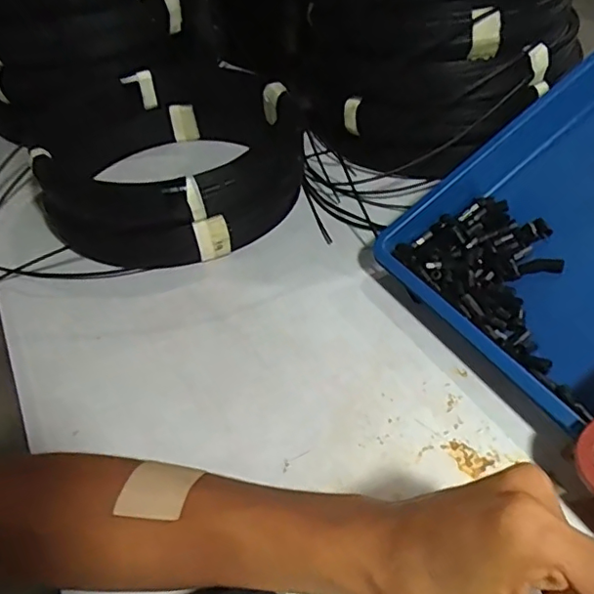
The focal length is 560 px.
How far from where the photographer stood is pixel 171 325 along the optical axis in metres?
0.47

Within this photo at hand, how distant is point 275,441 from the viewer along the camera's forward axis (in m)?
0.38

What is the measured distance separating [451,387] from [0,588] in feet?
2.87

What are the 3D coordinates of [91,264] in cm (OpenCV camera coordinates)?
(-19.2, -3.1, 52.5)

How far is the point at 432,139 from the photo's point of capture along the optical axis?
1.812 feet

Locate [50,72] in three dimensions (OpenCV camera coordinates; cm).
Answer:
(-28.3, -25.7, 64.4)

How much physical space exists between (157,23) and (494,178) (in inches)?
17.57

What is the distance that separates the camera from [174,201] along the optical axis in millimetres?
474

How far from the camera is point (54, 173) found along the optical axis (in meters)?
0.50

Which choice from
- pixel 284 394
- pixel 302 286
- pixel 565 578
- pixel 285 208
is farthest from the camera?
pixel 285 208

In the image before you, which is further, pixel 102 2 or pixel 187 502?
pixel 102 2

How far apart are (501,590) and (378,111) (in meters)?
0.46

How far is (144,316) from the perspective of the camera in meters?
0.48

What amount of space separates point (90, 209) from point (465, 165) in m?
0.33

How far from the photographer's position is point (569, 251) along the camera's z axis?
43.1 cm

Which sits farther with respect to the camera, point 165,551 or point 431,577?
point 165,551

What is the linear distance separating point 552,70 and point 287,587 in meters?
0.52

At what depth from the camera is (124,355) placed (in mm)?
446

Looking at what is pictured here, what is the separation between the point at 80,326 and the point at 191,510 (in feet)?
0.83

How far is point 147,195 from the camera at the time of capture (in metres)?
0.47

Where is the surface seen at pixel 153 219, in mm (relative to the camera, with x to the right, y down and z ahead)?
(-124, -67, 485)

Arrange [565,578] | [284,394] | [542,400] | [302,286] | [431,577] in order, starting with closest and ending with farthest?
[565,578]
[431,577]
[542,400]
[284,394]
[302,286]

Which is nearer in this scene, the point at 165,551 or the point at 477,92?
the point at 165,551
